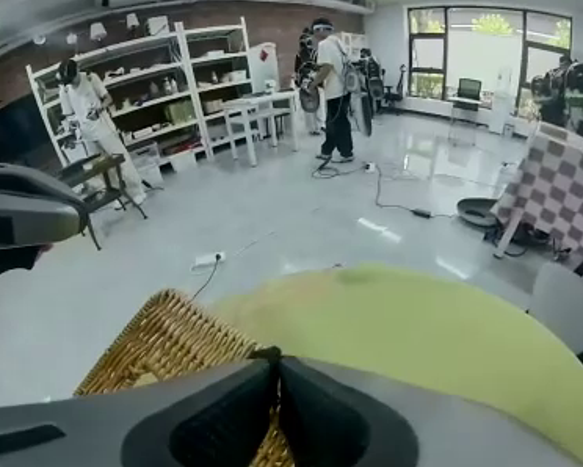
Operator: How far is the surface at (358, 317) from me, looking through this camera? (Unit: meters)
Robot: 0.268
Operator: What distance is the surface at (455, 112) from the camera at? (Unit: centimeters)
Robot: 388.4
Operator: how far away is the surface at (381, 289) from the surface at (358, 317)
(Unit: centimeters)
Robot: 5.5
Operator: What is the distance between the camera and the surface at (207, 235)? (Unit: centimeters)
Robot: 172.9
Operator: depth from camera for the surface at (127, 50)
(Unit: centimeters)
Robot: 228.5
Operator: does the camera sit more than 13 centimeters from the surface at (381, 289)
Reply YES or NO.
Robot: YES.
